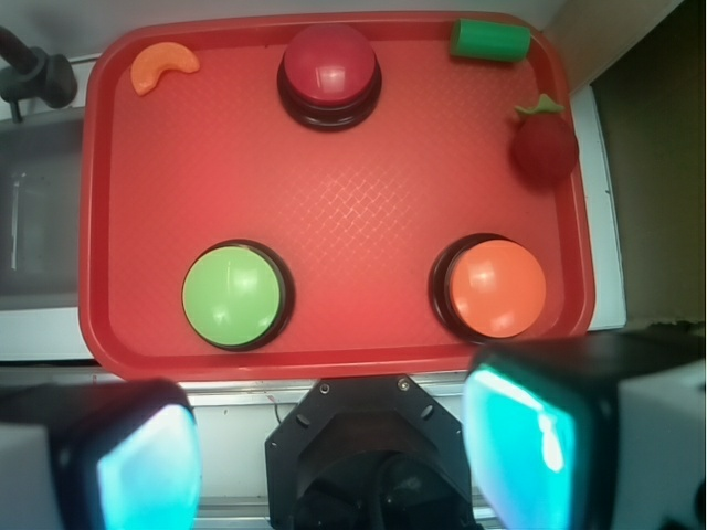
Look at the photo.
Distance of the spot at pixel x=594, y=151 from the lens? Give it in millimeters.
That's 319 mm.
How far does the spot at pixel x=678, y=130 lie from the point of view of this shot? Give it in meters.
Maybe 0.247 m.
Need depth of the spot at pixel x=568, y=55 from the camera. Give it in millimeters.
Around 302 mm.
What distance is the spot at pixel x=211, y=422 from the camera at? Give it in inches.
About 11.4 in from the camera.
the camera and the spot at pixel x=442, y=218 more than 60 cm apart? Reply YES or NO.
NO
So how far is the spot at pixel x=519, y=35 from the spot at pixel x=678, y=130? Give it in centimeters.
Close to 14.9 cm.
